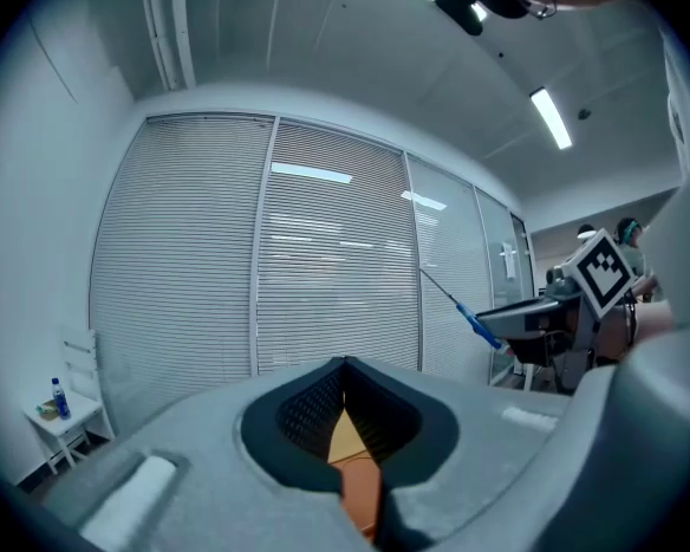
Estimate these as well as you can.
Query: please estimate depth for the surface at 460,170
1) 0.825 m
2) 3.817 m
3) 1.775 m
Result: 3)
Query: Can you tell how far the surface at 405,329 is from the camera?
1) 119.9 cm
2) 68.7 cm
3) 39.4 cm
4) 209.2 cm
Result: 1)
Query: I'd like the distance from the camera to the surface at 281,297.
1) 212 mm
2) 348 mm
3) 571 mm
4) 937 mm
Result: 4)
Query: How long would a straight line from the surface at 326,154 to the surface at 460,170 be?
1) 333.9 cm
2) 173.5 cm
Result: 2)
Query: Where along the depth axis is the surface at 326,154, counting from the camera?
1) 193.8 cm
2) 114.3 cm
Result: 2)
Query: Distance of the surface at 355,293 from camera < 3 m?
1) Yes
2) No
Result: 1)
